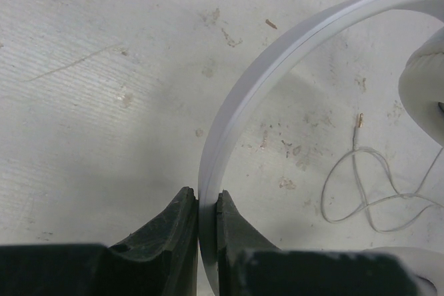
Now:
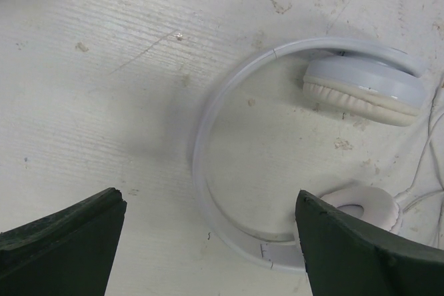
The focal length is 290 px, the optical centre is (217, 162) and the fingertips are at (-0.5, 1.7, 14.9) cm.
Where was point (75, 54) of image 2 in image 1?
out of view
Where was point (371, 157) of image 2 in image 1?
[311, 197]
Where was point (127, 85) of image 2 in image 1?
[53, 97]
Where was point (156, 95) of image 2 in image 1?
[89, 113]
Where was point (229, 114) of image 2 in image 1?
[174, 143]
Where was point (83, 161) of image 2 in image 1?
out of view
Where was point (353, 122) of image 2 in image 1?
[295, 161]
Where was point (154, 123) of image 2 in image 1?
[83, 146]
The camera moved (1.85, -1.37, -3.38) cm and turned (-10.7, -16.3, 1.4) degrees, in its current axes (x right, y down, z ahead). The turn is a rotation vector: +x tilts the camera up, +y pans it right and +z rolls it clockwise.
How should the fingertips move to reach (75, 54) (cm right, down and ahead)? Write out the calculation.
Same point in image 1: out of view, so can't triangulate
Depth by eye ≈ 21.1 cm
Right of the camera = (x - centre x) × depth / focal length = (75 - 217) × 21.1 / 290 = -10.3 cm
Down from the camera = (y - centre y) × depth / focal length = (54 - 162) × 21.1 / 290 = -7.9 cm
From the fingertips = (right, down, depth) - fingertips = (-10.3, -7.9, 21.1) - (-0.5, 1.7, 14.9) = (-9.8, -9.6, 6.2) cm
Between the fingers? no
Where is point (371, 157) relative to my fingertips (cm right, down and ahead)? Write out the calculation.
Same point in image 1: (311, 197)
Lens distortion: small
Corrected for the turn = (311, 197) rotated by (10.7, 16.3, -1.4) degrees = (414, 140)
Disparity in x = 414 - 371 = 43 px
Pixels from centre = 414 - 217 = 197 px
Depth = (focal length × move right - pixels from centre × move ahead) / disparity = (290 × 1.85 - 197 × (-3.38)) / 43 = (536.5 - (-665.86)) / 43 = 1202.36 / 43 = 28.0 cm
Right of the camera ≈ 15.1 cm
Down from the camera ≈ -0.5 cm
From the fingertips = (right, down, depth) - fingertips = (15.1, -0.5, 28.0) - (-0.5, 1.7, 14.9) = (15.6, -2.2, 13.1) cm
Between the fingers? no
